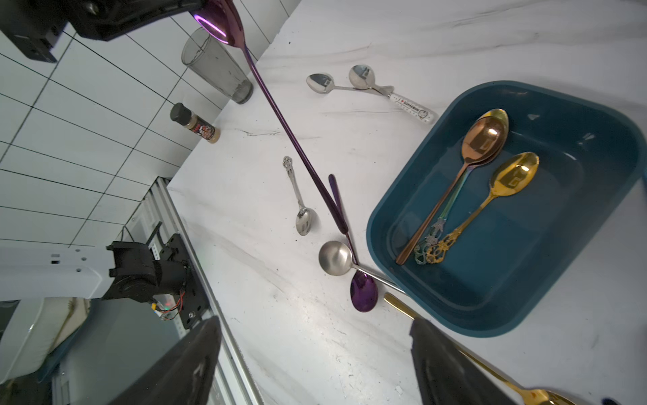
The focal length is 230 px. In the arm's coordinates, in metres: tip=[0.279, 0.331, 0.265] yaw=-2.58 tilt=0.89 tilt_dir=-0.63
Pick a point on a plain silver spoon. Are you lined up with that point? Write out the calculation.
Plain silver spoon: at (306, 214)
Spot straight below the gripper: (390, 303)
Offset right in the picture ~ -0.124 m
Offset up in the picture ~ 0.129 m
Picture right, in the arm's axes = (cos(yaw), sin(yaw)) = (cos(-2.58), sin(-2.58)) = (-0.846, -0.533)
Picture up, in the arm's axes = (-sin(yaw), cos(yaw)) = (0.533, -0.846)
Move = offset right * picture right + offset up * picture up = -0.124 * (-0.846, -0.533) + 0.129 * (0.533, -0.846) = (0.174, -0.043) m
New position = tip + move = (0.279, 0.331) + (0.174, -0.043) = (0.453, 0.288) m
Length of the move = sqrt(0.174**2 + (-0.043)**2) = 0.179 m
Lined up (within 0.02 m)? 0.179 >= 0.02, so no
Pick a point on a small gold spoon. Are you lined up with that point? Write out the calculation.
Small gold spoon: at (513, 174)
Spot straight below the gripper: (390, 303)
Offset right in the picture ~ 0.154 m
Offset up in the picture ~ 0.134 m
Picture right, in the arm's axes = (cos(yaw), sin(yaw)) = (cos(-2.58), sin(-2.58)) = (-0.846, -0.533)
Picture up, in the arm's axes = (-sin(yaw), cos(yaw)) = (0.533, -0.846)
Move = offset right * picture right + offset up * picture up = 0.154 * (-0.846, -0.533) + 0.134 * (0.533, -0.846) = (-0.059, -0.195) m
New position = tip + move = (0.279, 0.331) + (-0.059, -0.195) = (0.220, 0.136) m
Length of the move = sqrt((-0.059)**2 + (-0.195)**2) = 0.204 m
Lined up (within 0.02 m)? 0.204 >= 0.02, so no
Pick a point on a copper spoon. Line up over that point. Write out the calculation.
Copper spoon: at (482, 141)
Spot straight below the gripper: (390, 303)
Offset right in the picture ~ 0.132 m
Offset up in the picture ~ 0.179 m
Picture right, in the arm's axes = (cos(yaw), sin(yaw)) = (cos(-2.58), sin(-2.58)) = (-0.846, -0.533)
Picture up, in the arm's axes = (-sin(yaw), cos(yaw)) = (0.533, -0.846)
Move = offset right * picture right + offset up * picture up = 0.132 * (-0.846, -0.533) + 0.179 * (0.533, -0.846) = (-0.016, -0.222) m
New position = tip + move = (0.279, 0.331) + (-0.016, -0.222) = (0.263, 0.109) m
Length of the move = sqrt((-0.016)**2 + (-0.222)**2) = 0.223 m
Lined up before moving (within 0.02 m)? 0.223 >= 0.02, so no
